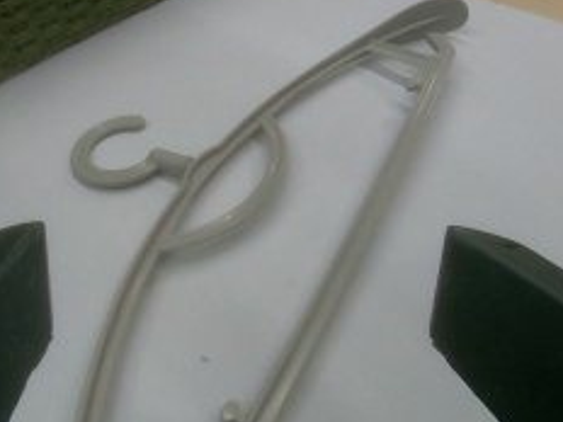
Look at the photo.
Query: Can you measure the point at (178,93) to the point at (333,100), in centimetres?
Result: Around 10cm, point to point.
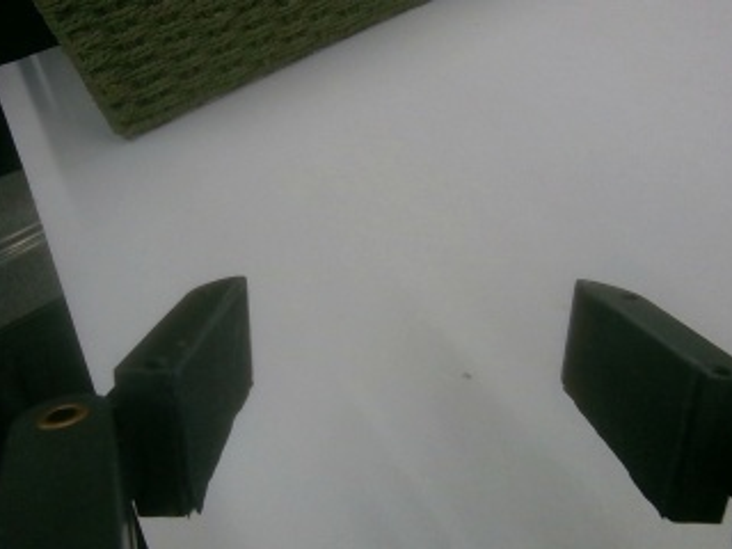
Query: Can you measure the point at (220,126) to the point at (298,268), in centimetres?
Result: Around 14cm, point to point.
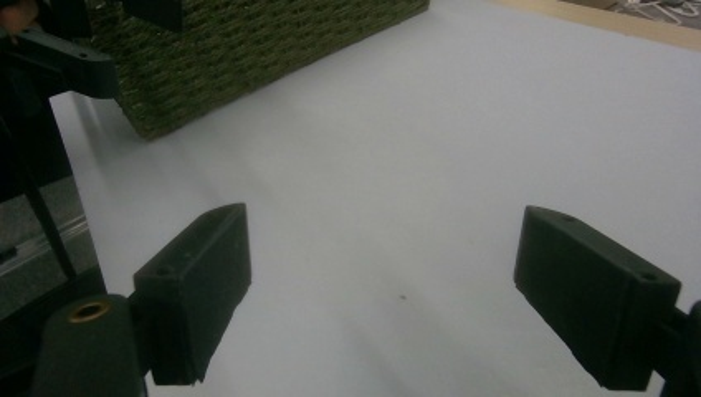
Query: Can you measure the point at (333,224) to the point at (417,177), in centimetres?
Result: Around 7cm, point to point.
